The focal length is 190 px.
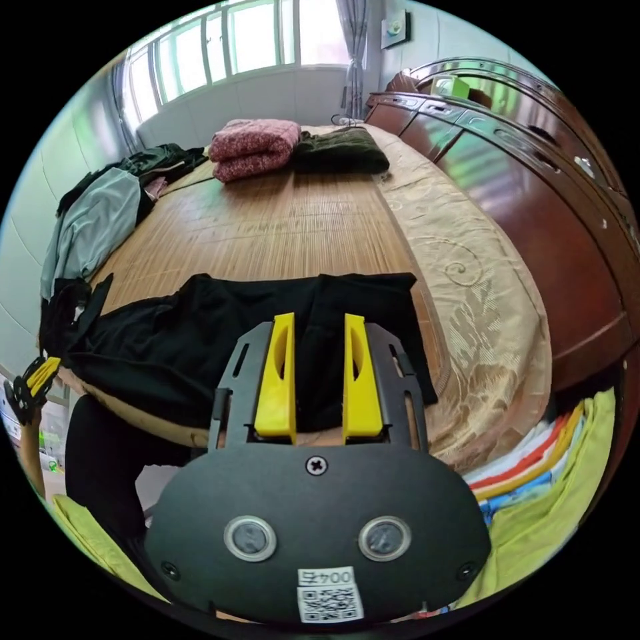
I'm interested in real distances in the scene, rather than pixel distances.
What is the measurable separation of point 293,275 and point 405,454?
1.051ft

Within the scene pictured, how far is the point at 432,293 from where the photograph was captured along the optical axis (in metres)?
0.289

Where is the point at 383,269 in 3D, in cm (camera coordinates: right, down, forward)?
(11.4, -10.4, 32.5)

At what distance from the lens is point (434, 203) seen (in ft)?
1.173

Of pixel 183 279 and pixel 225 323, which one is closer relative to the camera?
pixel 225 323

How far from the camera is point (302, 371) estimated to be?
0.233 metres

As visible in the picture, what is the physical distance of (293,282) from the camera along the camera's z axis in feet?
0.953

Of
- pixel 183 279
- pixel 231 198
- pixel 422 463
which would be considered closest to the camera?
pixel 422 463

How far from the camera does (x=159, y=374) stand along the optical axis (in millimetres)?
228

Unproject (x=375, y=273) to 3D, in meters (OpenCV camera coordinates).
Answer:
(0.097, -0.095, 0.322)

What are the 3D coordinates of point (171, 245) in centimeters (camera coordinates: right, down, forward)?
(-42.6, -22.7, 39.5)

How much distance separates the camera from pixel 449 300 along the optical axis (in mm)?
277

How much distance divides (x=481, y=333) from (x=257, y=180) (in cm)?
78.4

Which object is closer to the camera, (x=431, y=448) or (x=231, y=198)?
(x=431, y=448)

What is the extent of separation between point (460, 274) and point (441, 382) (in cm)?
20.6

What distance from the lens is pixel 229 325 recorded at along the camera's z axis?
0.880 ft

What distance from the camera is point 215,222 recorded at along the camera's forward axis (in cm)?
42.1

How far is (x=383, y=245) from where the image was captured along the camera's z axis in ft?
1.160

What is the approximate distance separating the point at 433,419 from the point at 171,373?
398 mm

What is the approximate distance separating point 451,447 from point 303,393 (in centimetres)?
23.1

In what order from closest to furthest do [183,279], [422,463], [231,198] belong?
[422,463] < [183,279] < [231,198]

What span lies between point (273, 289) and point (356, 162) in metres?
0.570

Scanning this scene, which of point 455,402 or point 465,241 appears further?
point 465,241
